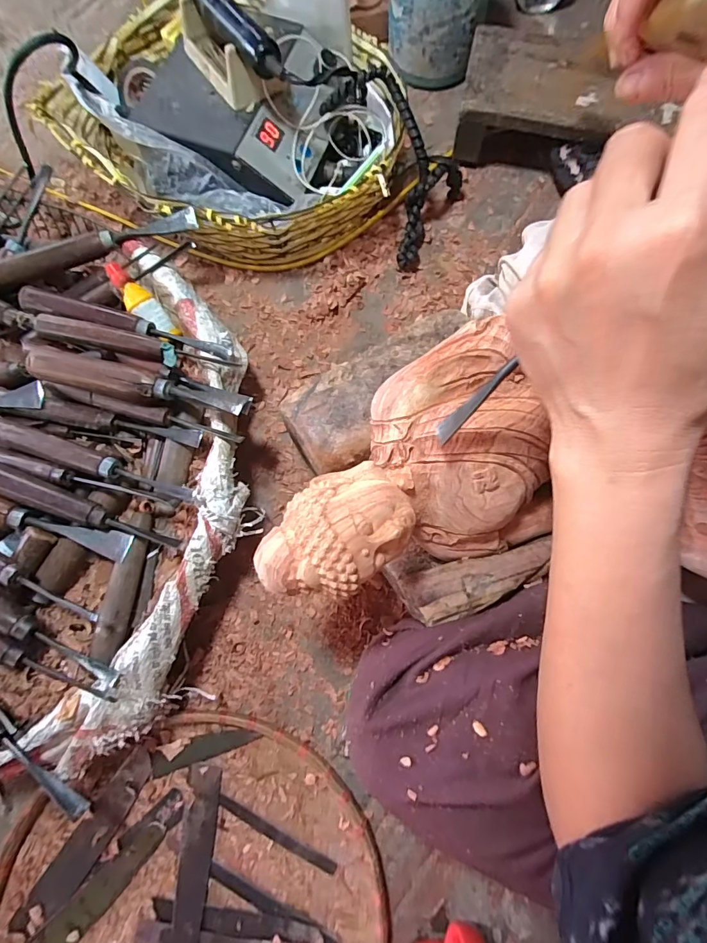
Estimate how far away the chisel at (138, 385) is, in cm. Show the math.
Endpoints: (24, 358), (246, 412)
True size ≈ 17.7 cm
Apparent size = √((246 - 24)² + (412 - 358)²) = 228 px
Focal length ≈ 440 px
Distance from the camera = focal length · true size / apparent size = 440 · 17.7 / 228 = 34.2 cm
